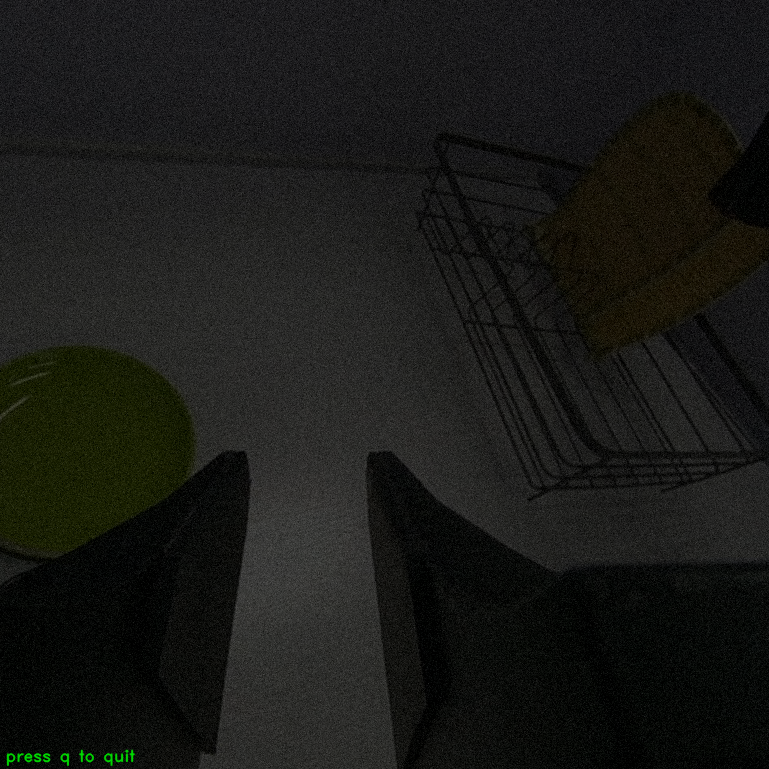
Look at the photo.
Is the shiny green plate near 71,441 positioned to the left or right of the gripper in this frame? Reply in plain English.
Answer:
Left.
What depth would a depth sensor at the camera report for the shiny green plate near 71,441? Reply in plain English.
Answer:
I'd estimate 41.9 cm.
